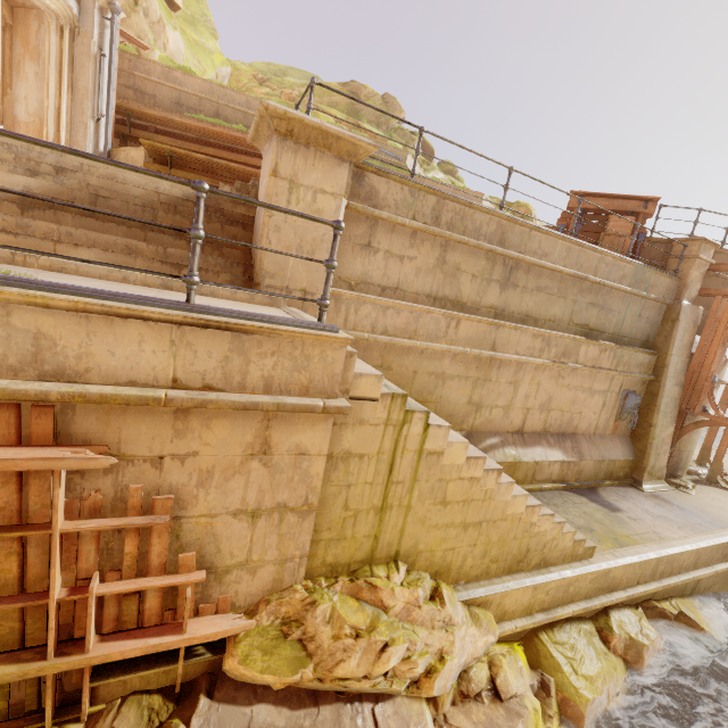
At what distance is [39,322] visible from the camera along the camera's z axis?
8.59 feet

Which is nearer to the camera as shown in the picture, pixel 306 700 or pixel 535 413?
pixel 306 700

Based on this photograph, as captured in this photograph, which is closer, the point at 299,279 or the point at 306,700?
the point at 306,700

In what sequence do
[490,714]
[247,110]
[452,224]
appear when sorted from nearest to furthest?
[490,714] < [452,224] < [247,110]

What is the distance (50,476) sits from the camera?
2865 millimetres

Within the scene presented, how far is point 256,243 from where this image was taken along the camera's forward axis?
5520 millimetres

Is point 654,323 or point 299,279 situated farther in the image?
point 654,323

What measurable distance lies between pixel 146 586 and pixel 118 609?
442 mm

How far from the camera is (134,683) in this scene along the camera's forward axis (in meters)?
3.48

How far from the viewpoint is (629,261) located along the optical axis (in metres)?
9.12

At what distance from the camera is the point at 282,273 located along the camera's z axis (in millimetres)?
5352

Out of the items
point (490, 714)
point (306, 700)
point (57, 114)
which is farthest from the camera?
point (57, 114)

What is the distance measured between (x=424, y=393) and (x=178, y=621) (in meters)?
5.32

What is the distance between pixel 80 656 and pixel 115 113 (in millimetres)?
14711

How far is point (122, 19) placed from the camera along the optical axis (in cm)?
1345

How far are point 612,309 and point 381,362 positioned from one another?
669 centimetres

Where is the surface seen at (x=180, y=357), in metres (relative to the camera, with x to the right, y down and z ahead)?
(-1.53, -0.05, 3.04)

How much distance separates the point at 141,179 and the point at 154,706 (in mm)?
7231

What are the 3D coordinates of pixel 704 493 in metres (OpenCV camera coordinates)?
(10.24, 3.88, 10.95)

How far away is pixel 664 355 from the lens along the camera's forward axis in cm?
1013

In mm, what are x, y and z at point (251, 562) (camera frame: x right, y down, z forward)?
(-1164, 2062, 3781)

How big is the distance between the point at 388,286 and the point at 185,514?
490 cm

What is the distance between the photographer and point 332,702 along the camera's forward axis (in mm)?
3896
